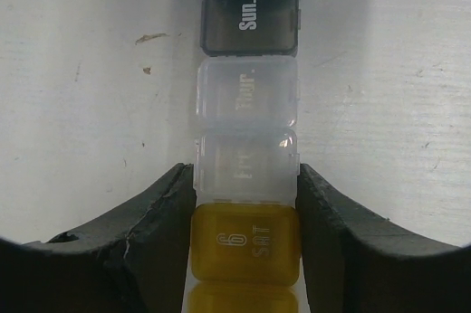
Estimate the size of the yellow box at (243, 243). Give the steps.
Actual span ≈ 4.0 cm
Opposite edges: (191, 241), (298, 246)
Span in pixels = √((298 − 191)² + (246 − 241)²) = 107 px
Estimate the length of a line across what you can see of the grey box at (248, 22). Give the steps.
Actual span ≈ 3.8 cm
Opposite edges: (202, 23), (298, 22)
Span in pixels = √((298 − 202)² + (23 − 22)²) = 96 px
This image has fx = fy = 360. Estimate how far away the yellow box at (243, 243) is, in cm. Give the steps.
Depth = focal length × actual span ÷ span in pixels = 360 × 4.0 ÷ 107 = 13.5 cm
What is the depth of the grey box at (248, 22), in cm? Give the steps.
Depth = focal length × actual span ÷ span in pixels = 360 × 3.8 ÷ 96 = 14.2 cm
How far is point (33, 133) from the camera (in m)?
0.17
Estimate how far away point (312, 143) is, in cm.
15.4
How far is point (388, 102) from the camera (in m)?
0.15
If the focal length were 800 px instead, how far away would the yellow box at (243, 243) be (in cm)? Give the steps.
Depth = focal length × actual span ÷ span in pixels = 800 × 4.0 ÷ 107 = 29.9 cm
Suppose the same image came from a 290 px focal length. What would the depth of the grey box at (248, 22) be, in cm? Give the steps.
Depth = focal length × actual span ÷ span in pixels = 290 × 3.8 ÷ 96 = 11.5 cm
